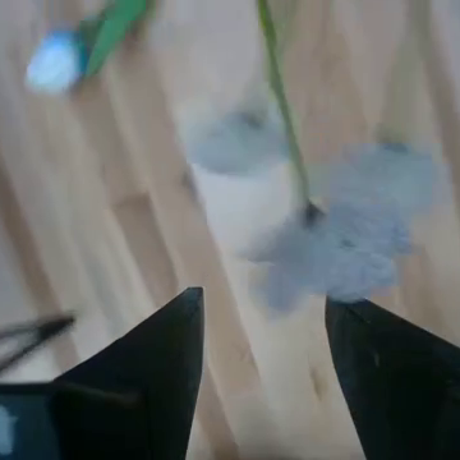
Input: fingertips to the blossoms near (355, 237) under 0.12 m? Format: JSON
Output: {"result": false}
